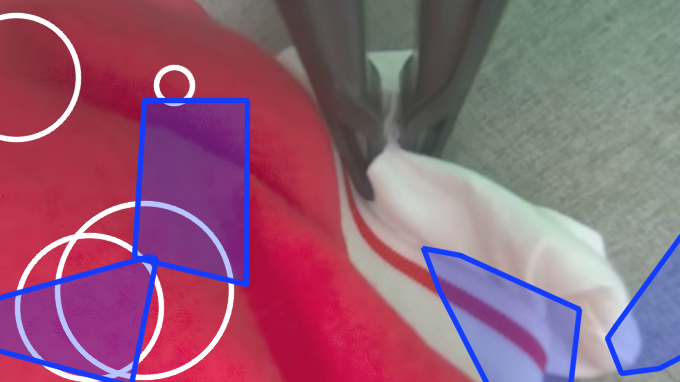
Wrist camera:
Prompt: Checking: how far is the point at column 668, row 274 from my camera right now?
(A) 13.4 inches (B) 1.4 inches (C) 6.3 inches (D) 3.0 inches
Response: D

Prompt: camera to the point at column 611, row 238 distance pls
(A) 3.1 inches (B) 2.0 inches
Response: A

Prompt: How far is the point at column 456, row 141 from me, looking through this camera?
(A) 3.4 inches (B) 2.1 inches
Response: A

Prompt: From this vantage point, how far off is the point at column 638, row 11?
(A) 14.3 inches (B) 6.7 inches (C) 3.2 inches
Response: C

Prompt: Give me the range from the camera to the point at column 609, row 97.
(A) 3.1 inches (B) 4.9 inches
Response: A

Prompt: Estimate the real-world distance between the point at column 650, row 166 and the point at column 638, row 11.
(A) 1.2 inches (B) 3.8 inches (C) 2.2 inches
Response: A

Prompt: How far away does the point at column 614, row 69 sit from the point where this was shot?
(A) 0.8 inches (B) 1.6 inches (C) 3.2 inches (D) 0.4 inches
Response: C

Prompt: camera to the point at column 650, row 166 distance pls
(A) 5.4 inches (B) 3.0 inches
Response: B

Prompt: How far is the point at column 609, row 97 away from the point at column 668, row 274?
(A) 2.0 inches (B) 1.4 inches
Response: B

